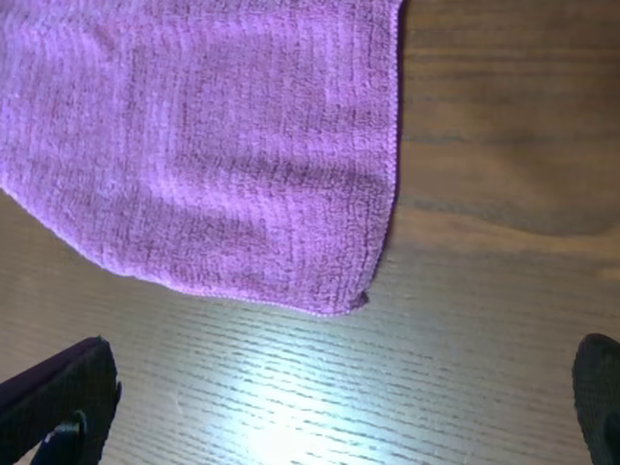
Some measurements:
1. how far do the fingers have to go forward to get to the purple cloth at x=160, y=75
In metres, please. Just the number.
0.180
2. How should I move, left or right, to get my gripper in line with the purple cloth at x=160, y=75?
left
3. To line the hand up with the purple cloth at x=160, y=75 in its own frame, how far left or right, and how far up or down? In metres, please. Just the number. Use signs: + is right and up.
[-0.094, 0.027]
